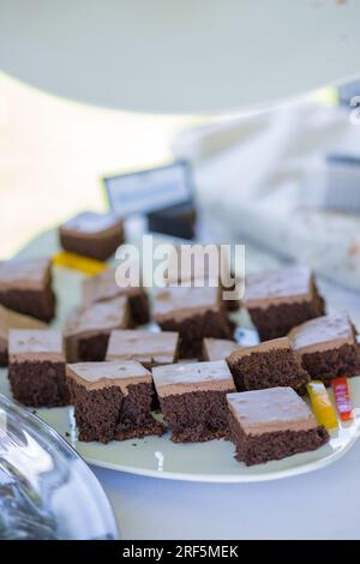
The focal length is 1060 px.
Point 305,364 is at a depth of 637 mm.
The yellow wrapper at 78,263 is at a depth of 821 mm.
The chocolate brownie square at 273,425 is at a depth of 566 mm.
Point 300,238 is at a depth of 802 mm.
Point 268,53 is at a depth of 489 mm.
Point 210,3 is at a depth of 483 mm.
